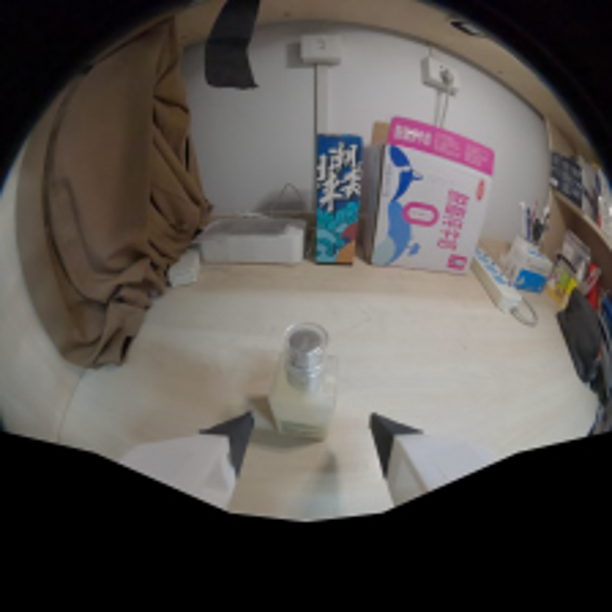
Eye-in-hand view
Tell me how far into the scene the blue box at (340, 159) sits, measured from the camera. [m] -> 0.307
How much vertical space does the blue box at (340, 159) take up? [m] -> 0.222
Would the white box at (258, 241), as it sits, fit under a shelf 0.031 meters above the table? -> No.
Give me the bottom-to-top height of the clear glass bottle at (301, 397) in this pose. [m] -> 0.114
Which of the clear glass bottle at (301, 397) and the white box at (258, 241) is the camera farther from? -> white box
